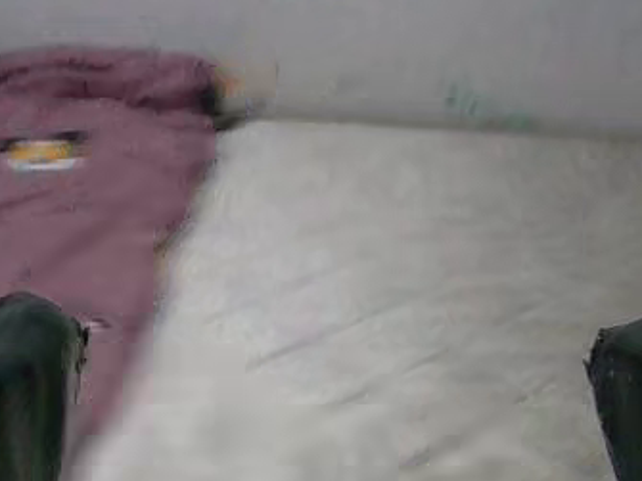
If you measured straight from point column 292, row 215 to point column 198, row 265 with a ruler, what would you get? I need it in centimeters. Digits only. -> 18.1
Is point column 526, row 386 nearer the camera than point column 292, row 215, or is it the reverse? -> point column 526, row 386
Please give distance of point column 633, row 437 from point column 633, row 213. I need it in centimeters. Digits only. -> 109.5
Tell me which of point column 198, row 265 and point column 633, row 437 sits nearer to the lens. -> point column 633, row 437
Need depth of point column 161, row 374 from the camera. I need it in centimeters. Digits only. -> 73.5
